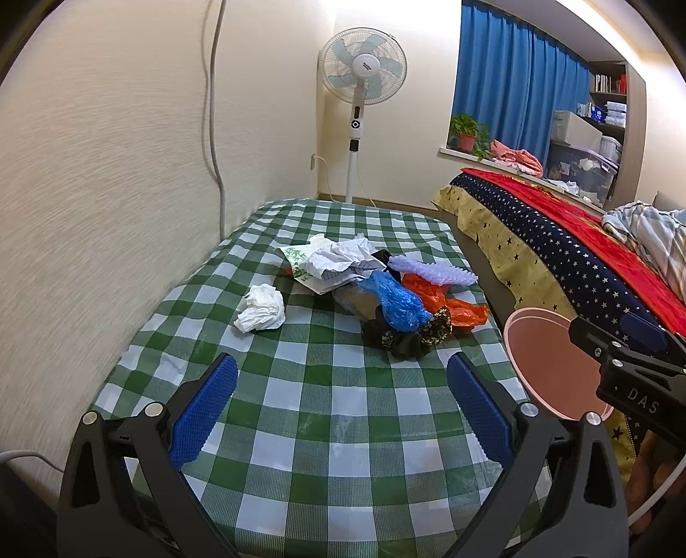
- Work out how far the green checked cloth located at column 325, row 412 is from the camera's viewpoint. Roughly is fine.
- 21 cm.
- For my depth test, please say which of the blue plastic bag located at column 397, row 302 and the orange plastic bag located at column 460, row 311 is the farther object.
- The orange plastic bag.
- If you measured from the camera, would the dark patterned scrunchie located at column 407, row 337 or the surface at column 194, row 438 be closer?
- The surface at column 194, row 438.
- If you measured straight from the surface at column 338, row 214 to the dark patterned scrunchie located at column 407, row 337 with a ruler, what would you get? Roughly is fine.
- 42 cm.
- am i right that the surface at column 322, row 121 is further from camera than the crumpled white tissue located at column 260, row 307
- Yes.
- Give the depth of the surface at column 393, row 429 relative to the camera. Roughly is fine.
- 20 cm.
